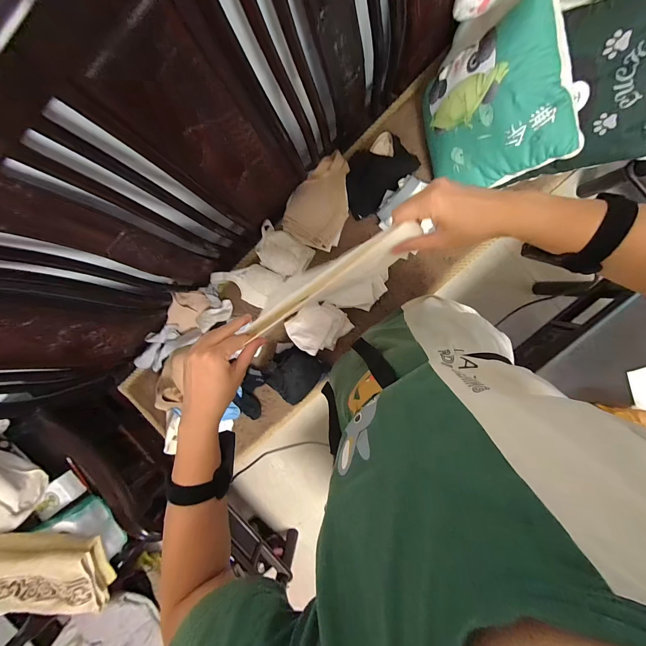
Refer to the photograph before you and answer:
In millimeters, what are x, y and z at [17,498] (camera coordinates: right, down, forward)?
(-854, 491, 809)

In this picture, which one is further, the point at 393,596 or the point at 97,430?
the point at 97,430

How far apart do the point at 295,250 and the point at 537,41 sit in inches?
27.77

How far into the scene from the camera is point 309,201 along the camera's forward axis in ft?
2.768

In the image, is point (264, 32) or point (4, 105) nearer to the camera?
point (4, 105)

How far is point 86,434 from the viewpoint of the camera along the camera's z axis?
0.918 m

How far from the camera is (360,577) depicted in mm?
218

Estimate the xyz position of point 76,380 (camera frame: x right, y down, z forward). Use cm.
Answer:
(-75.1, 17.6, 88.3)

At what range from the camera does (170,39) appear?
387 mm

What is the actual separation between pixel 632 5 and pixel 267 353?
116.4 centimetres

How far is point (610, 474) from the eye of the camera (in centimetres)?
17.1

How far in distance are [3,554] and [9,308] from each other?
73.0 centimetres

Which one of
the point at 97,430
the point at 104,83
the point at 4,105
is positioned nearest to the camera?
the point at 4,105

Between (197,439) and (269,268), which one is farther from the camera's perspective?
(269,268)

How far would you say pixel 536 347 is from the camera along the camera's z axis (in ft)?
2.912

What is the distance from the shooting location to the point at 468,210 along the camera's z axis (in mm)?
308

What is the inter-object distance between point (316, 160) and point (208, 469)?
0.812 m

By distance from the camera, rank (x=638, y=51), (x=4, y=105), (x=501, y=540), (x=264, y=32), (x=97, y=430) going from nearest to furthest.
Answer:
(x=501, y=540) → (x=4, y=105) → (x=264, y=32) → (x=638, y=51) → (x=97, y=430)

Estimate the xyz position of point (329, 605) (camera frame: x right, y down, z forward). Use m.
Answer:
(0.005, 0.206, 0.211)

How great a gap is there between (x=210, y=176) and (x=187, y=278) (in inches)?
15.12

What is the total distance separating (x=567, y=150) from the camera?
635mm

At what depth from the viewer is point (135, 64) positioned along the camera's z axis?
0.387 m

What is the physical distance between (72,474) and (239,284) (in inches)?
30.27
